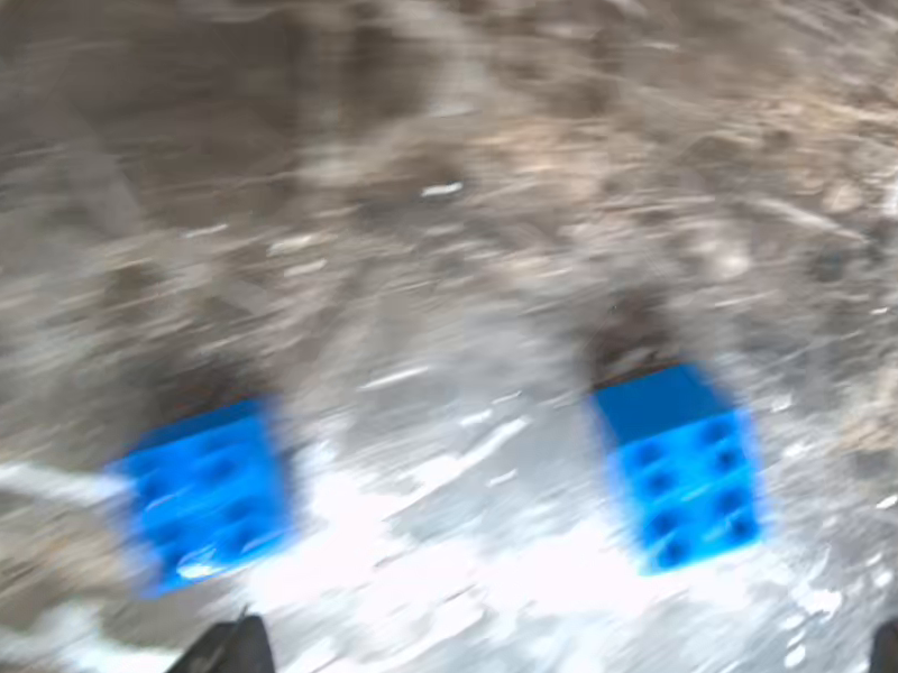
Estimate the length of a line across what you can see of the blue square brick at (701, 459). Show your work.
Actual size ~ 3.3 cm
Edge pixels: (616, 486), (753, 443)
Size in pixels = sqrt((753 - 616)**2 + (486 - 443)**2) = 144 px
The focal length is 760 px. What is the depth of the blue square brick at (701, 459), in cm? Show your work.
Depth = focal length * actual size / size in pixels = 760 * 3.3 / 144 = 17.4 cm
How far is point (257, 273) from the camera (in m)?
0.190
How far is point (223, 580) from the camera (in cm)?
19.7
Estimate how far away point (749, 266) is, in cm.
20.9
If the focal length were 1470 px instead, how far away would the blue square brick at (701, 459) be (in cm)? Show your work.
Depth = focal length * actual size / size in pixels = 1470 * 3.3 / 144 = 33.7 cm
